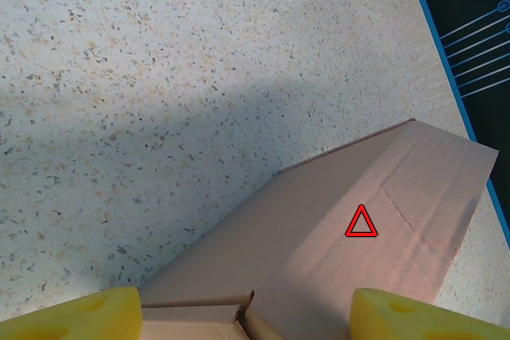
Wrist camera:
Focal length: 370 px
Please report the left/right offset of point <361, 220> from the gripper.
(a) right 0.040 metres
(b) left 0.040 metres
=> a
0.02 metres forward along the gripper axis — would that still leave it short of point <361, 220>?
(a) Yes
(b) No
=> a
